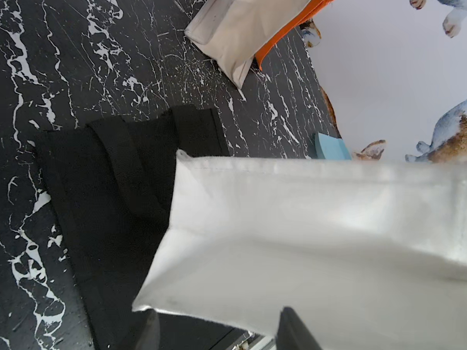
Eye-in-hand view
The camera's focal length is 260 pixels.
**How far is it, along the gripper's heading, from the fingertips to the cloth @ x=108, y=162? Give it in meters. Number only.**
0.226

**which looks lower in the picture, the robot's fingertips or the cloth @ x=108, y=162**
the robot's fingertips

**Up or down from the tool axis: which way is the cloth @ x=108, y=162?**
down

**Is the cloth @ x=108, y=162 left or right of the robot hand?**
left

